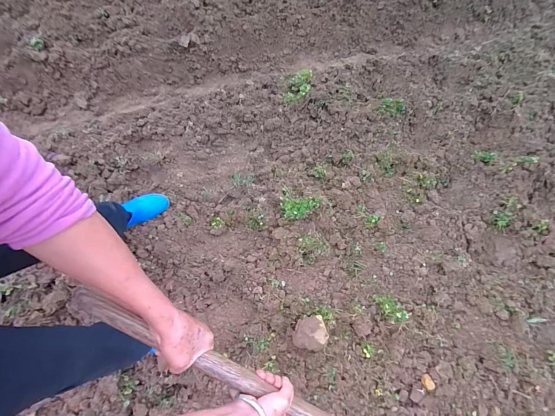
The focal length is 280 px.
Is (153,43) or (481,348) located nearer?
(481,348)

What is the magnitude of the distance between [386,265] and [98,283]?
0.92m

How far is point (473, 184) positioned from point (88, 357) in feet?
4.62

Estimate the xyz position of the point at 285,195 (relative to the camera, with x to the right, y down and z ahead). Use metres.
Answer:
(0.031, -0.050, 1.091)

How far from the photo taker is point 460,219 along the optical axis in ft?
3.54

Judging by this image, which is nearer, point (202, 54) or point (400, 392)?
point (400, 392)

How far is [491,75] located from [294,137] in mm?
1088

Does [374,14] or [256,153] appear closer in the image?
[256,153]

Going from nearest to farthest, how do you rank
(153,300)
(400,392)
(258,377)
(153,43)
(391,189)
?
(153,300) → (258,377) → (400,392) → (391,189) → (153,43)

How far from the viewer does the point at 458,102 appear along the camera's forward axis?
1300 millimetres

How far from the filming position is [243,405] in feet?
1.25

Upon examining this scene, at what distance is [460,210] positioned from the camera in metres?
1.10

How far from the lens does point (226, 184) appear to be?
111.9cm

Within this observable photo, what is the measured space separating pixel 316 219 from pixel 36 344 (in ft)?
2.76

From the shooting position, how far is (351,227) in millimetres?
1069

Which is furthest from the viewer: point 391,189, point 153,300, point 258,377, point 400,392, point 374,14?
point 374,14

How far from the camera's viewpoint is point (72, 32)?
1.42 meters

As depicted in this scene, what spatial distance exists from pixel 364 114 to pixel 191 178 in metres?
0.80

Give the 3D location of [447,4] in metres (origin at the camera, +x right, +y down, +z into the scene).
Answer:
(1.061, -1.273, 1.733)

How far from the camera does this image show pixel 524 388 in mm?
822

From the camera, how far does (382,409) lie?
0.80 metres

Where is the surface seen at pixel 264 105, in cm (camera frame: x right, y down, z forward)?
(-5.9, -45.7, 123.4)

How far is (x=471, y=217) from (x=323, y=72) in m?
0.93
